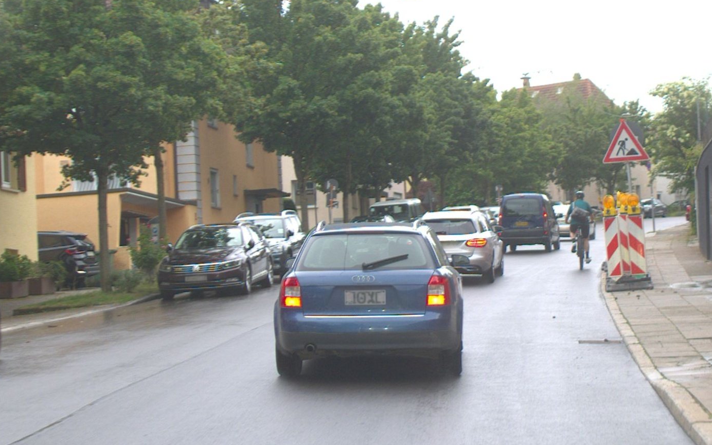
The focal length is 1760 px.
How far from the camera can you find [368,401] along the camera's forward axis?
1373cm

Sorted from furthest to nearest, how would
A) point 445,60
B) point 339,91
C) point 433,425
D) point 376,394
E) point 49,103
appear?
point 445,60
point 339,91
point 49,103
point 376,394
point 433,425

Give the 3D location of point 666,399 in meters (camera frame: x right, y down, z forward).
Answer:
(2.38, 1.35, 13.61)

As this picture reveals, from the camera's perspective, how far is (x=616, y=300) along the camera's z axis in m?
26.1

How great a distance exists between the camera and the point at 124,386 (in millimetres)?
15583

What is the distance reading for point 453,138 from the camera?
7153 cm

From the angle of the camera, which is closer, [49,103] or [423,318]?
[423,318]

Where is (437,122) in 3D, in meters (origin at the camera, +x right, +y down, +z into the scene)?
(3.27, -4.00, 70.92)

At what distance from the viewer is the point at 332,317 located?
1518 centimetres

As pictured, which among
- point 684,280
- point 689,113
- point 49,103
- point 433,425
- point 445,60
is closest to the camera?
point 433,425

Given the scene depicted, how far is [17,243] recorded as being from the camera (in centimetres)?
4291

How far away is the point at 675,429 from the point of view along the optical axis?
11.8m

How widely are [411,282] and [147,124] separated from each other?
823 inches

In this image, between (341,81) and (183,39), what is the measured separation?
23.8 meters

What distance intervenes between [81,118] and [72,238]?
12365 mm

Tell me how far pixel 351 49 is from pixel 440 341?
42.4 metres

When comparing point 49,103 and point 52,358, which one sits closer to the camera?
point 52,358

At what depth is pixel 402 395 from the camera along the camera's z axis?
1438 cm

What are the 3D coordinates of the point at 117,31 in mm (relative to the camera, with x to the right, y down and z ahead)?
(-4812, -3836, 35468)

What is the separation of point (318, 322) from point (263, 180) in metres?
50.0

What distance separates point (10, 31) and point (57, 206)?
16759 millimetres

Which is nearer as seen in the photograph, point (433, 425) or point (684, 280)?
point (433, 425)

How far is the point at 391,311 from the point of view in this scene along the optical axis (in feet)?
49.6
